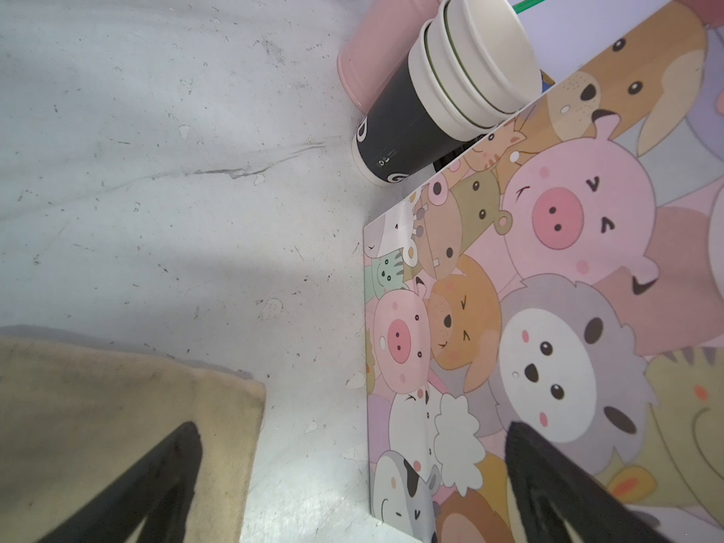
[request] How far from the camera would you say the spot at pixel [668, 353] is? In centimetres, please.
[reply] Estimated at 10.1 centimetres.
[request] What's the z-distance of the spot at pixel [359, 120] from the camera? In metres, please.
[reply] It's about 0.312 metres away.
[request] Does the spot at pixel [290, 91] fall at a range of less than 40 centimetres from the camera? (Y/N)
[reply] Y
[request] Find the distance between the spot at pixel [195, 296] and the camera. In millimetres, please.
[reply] 188 millimetres, roughly.
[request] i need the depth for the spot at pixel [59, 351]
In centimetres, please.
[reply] Somewhere near 14.2 centimetres.
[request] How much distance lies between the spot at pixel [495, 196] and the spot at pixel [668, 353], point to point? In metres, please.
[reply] ~0.093 metres
